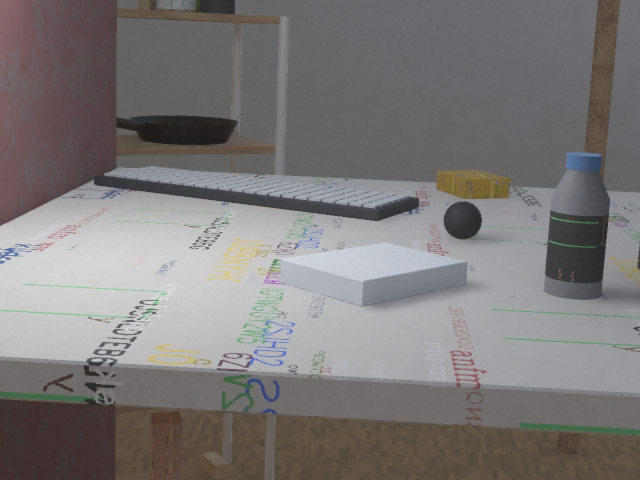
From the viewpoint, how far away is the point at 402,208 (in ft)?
4.348

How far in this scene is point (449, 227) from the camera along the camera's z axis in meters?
1.157

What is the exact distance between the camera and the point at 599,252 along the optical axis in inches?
35.96

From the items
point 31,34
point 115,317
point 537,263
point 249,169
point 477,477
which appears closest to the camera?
point 115,317

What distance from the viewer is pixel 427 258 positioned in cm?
95.5

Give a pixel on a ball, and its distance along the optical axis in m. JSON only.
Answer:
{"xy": [462, 220], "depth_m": 1.147}

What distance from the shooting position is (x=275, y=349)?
2.415 ft

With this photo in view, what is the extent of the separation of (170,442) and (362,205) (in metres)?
1.276

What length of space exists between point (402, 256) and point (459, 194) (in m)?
0.542

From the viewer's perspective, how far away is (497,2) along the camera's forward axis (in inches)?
178.03

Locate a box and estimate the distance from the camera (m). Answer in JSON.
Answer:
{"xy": [373, 273], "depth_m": 0.886}

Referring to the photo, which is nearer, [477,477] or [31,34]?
[31,34]

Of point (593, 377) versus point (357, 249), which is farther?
point (357, 249)

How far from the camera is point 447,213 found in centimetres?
116.0

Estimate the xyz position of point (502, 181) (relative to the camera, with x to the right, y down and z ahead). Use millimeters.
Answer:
(260, -83, 1483)

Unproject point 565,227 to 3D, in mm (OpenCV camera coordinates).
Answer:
(214, -11, 909)

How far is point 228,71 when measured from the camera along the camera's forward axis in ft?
16.361

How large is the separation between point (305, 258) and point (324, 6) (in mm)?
3995

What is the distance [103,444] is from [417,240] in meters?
0.762
